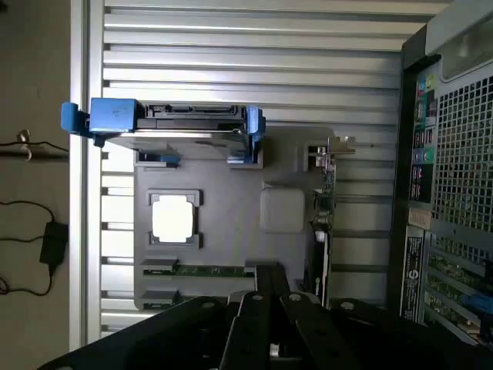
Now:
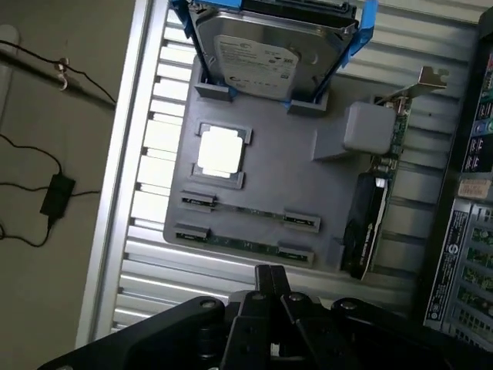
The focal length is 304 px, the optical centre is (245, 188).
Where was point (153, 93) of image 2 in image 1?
[102, 170]
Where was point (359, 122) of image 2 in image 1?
[270, 210]
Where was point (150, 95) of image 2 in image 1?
[100, 173]
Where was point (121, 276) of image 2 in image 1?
hidden
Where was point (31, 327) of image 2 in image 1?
out of view
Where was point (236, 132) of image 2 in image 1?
[184, 197]
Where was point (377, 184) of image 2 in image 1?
[317, 238]
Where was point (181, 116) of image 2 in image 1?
[132, 187]
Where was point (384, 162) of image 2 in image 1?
[322, 214]
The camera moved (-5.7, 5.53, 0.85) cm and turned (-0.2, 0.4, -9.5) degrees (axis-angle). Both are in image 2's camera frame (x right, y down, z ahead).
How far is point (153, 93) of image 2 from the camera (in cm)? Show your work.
Same point in image 1: (102, 170)
Lens distortion: small
Corrected for the turn = (102, 170) rotated by (0.2, -0.4, 9.5) degrees = (104, 145)
Shift in y = 145 - 93 = 52 px
Pixels from centre = 145 - 188 = -43 px
Depth = (focal length × move down - pixels from centre × move ahead) / shift = (304 × 5.53 - (-43) × 0.85) / 52 = (1681.12 - (-36.55)) / 52 = 1717.67 / 52 = 33.0 cm
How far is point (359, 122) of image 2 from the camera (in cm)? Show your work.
Same point in image 1: (270, 210)
Lens distortion: small
Corrected for the turn = (270, 210) rotated by (0.2, -0.4, 9.5) degrees = (264, 213)
Shift in x = 264 - 359 = -95 px
Pixels from centre = 264 - 245 = 19 px
Depth = (focal length × move right - pixels from centre × move ahead) / shift = (304 × (-5.7) - 19 × 0.85) / (-95) = (-1732.8 - 16.15) / (-95) = -1748.95 / (-95) = 18.4 cm
